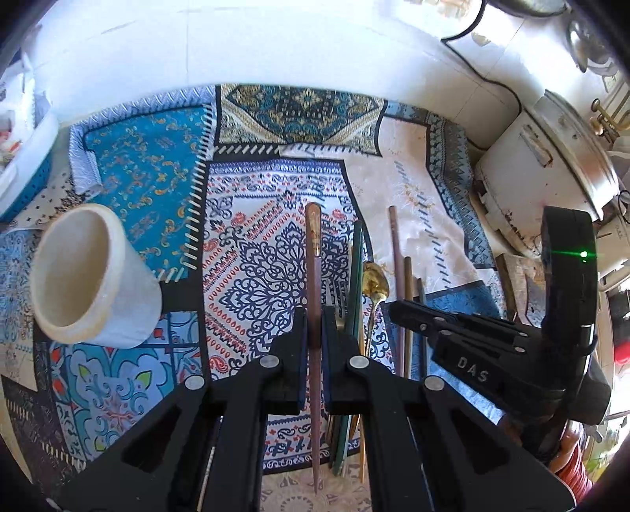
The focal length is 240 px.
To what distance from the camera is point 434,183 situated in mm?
355

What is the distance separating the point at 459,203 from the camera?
0.355 meters

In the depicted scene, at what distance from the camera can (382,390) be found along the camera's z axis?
0.061 meters

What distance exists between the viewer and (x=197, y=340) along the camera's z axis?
17.8 cm

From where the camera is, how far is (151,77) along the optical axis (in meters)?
0.200

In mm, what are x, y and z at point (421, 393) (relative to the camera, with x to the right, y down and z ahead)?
(32, 43, 60)

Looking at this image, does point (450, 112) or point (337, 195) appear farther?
point (450, 112)

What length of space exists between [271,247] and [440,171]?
12.76 inches

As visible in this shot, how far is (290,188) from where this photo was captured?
26.9 cm

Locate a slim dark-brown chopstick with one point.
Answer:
[313, 251]

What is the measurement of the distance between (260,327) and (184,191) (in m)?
0.167

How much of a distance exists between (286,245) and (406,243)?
0.469 feet

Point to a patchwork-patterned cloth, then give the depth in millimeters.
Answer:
[157,184], 227 millimeters

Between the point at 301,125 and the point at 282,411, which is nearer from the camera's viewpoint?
the point at 282,411

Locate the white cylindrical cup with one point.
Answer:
[93, 276]

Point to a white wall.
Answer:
(275,43)

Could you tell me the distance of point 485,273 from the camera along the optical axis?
0.296 meters

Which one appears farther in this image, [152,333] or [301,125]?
[301,125]

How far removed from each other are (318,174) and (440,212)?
0.176 metres

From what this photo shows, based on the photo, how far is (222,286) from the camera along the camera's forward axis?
204mm

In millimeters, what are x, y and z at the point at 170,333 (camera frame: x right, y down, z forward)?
(-124, 68, 172)
